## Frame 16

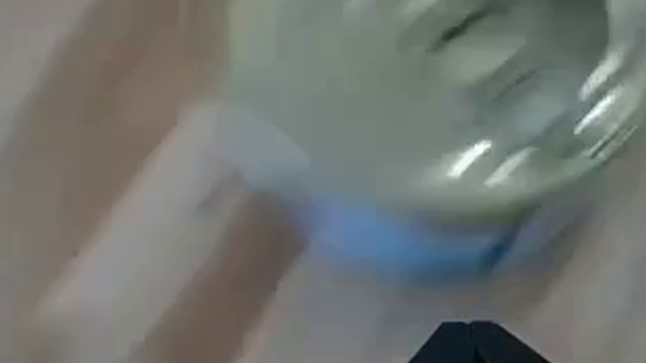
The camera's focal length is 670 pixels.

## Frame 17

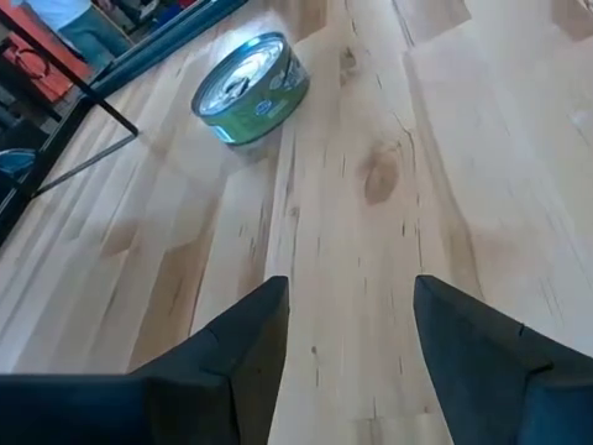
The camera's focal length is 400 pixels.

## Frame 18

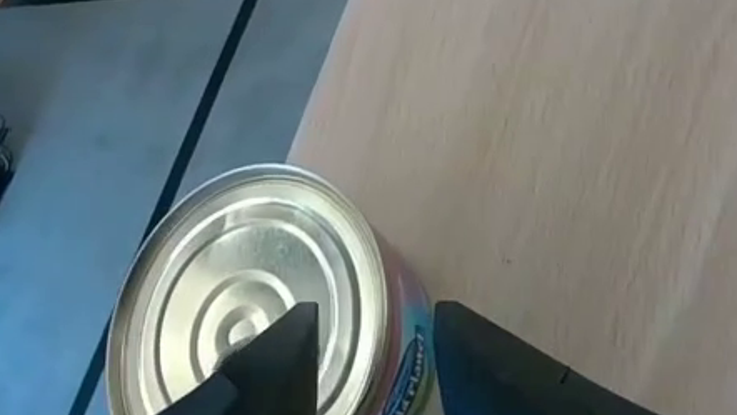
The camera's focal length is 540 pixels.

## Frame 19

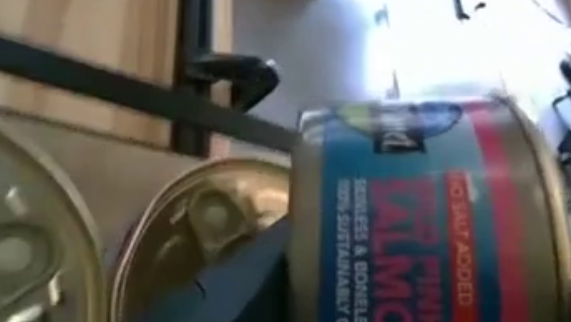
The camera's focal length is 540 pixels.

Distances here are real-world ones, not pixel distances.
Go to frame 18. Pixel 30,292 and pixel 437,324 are two thousand two hundred eighty-one millimetres apart.
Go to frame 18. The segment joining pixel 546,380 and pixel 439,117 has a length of one hundred eighteen millimetres.
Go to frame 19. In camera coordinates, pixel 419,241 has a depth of seventy-eight millimetres.
